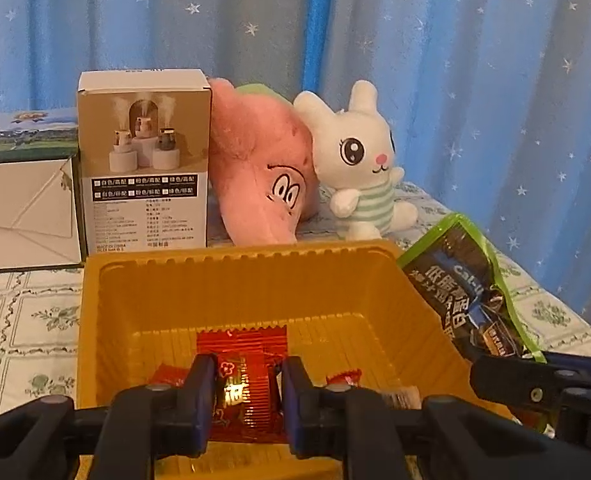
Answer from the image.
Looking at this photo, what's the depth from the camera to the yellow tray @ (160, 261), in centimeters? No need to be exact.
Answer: Roughly 37 cm from the viewpoint.
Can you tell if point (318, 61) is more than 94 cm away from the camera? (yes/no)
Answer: No.
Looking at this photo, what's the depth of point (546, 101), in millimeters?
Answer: Close to 784 mm.
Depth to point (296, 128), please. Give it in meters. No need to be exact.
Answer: It's about 0.53 m away.
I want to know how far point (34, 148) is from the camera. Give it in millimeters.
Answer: Roughly 411 mm.
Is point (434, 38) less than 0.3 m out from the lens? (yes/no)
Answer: No.
